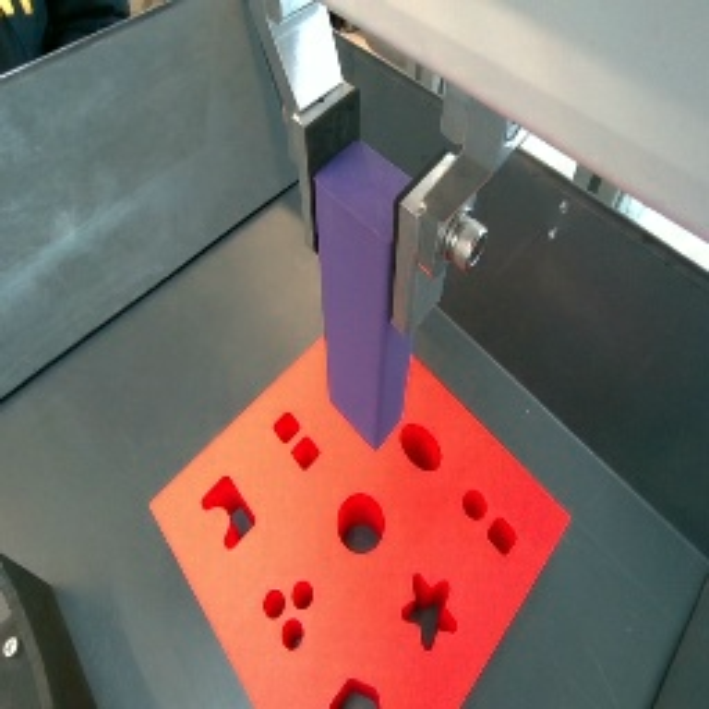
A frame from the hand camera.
Q: Length of the straight line joining the surface at (383, 189) and the block near (369, 306)? A rough figure will do.
A: 3 centimeters
Q: From where the camera is, is the block near (369, 306) the more distant one compared to the surface at (78, 148)? Reply YES or NO.
A: NO
Q: Depth to the surface at (383, 189), please. A rough figure will do.
A: 13 centimeters
Q: I want the one farther from the camera, the surface at (594, 444) or the surface at (602, 98).
A: The surface at (594, 444)
Q: which of the surface at (114, 685) and the surface at (106, 242) does the camera see from farther away
A: The surface at (106, 242)
Q: Give an estimate of the distance between the surface at (635, 668) and the surface at (602, 98). A rough figure will do.
A: 37 centimeters
Q: Camera-to-surface at (635, 668) range? A rough figure will do.
A: 32 centimeters
